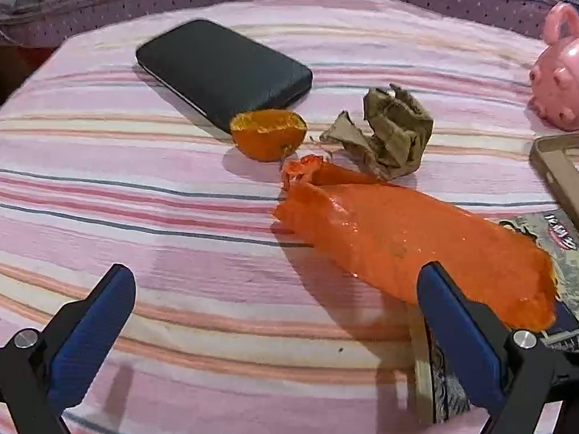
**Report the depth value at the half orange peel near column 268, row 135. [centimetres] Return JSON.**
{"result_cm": 19.1}

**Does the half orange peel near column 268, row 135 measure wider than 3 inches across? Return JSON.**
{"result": false}

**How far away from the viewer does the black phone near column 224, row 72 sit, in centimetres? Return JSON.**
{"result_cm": 24.9}

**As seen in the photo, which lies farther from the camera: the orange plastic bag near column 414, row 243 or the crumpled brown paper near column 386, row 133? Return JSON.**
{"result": "crumpled brown paper"}

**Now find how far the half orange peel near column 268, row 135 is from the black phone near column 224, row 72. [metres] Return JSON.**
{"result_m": 0.086}

